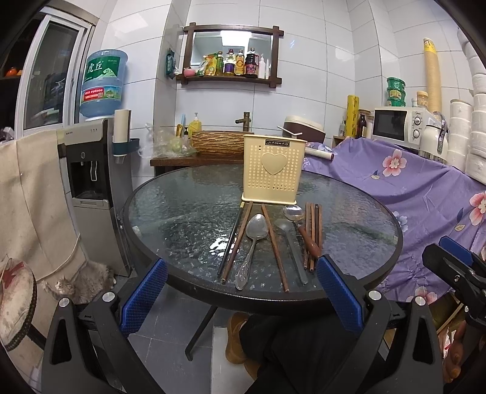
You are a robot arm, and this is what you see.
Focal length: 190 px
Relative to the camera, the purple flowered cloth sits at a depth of 685 millimeters.
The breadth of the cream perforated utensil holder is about 130 millimeters.
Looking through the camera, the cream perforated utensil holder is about 400 millimeters away.
